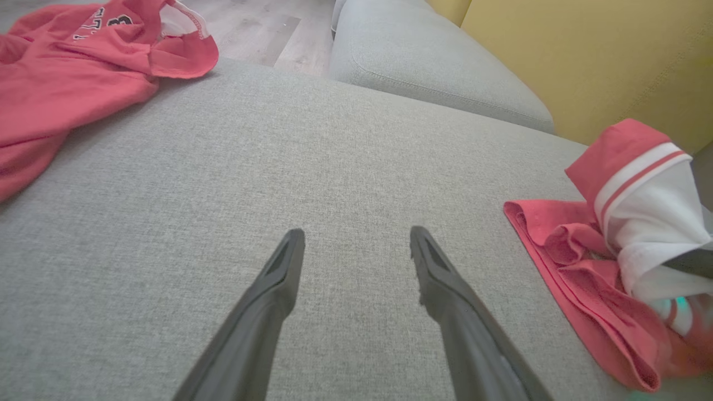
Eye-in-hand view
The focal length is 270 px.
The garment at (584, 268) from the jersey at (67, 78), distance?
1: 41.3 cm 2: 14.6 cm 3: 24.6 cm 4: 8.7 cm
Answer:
1
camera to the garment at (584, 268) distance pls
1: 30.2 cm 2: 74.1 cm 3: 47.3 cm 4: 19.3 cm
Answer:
4
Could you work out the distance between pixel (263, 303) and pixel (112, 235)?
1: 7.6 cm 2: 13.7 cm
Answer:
2
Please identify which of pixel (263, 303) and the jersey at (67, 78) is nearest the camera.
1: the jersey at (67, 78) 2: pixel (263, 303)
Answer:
2
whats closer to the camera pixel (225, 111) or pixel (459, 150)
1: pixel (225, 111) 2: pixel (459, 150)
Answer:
1
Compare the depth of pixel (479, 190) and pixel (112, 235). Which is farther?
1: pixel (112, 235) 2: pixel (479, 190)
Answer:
2
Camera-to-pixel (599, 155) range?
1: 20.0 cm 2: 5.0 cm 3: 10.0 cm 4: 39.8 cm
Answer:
1
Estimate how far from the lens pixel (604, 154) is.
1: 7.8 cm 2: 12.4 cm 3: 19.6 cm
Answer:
3
